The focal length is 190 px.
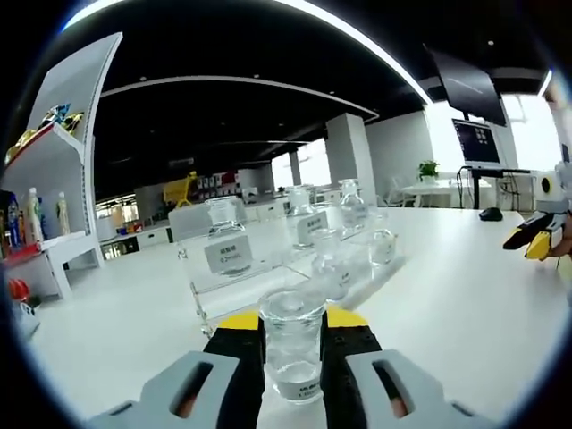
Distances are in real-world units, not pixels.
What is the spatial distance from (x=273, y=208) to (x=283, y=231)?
234.2 cm

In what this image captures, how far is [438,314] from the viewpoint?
0.143 m

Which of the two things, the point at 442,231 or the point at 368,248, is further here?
the point at 442,231

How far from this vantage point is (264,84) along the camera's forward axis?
258.0 centimetres

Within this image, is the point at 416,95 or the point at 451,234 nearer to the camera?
the point at 451,234

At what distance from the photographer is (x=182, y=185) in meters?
2.156

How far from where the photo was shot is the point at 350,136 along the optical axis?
3745 mm

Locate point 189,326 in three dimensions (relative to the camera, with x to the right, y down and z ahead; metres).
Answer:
(-0.139, 0.148, 0.196)

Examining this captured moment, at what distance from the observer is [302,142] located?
5.266 metres

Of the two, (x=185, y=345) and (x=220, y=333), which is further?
(x=185, y=345)

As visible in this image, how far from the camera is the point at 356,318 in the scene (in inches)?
3.27

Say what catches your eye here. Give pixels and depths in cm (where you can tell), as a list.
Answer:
- monitor (474, 143)
- clear acrylic reagent rack (268, 268)
- white table (429, 304): 16.5 cm
- small clear glass reagent bottle (291, 344)

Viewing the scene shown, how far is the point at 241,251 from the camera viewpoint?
0.655 ft

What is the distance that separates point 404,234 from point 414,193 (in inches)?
72.02

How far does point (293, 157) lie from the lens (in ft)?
18.174

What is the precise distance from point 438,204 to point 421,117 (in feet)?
9.141

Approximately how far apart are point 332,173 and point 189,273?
4.532 meters

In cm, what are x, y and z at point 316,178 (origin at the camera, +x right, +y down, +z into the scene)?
(72.4, -112.8, 536.8)
